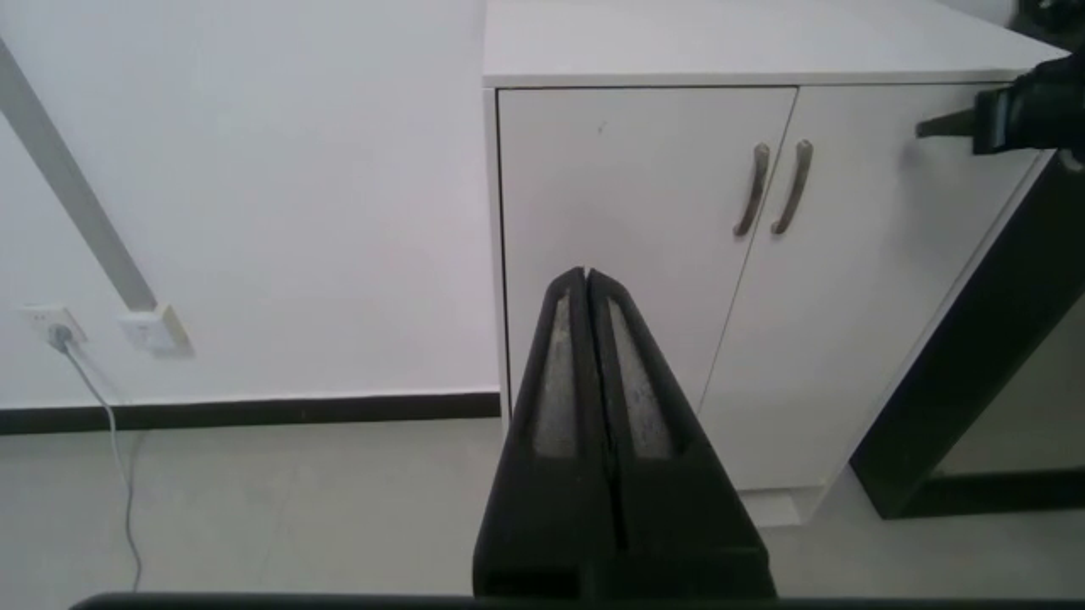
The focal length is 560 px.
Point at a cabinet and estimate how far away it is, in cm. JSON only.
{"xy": [645, 238], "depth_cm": 44.3}
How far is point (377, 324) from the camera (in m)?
0.81
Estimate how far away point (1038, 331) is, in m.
0.55
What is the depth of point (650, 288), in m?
0.48
